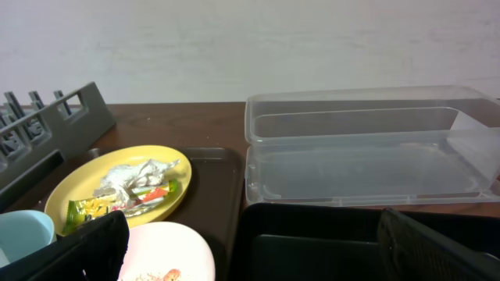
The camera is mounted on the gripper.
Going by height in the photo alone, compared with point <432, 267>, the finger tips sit higher.
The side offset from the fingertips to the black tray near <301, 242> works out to 57 millimetres to the right.
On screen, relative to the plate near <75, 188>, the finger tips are lower.
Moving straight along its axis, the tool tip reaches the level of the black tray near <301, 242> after 132 millimetres.
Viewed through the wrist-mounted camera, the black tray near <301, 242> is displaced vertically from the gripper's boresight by 145 millimetres down.
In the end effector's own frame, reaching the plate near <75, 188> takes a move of 249 millimetres to the left, 142 millimetres down and 225 millimetres forward.
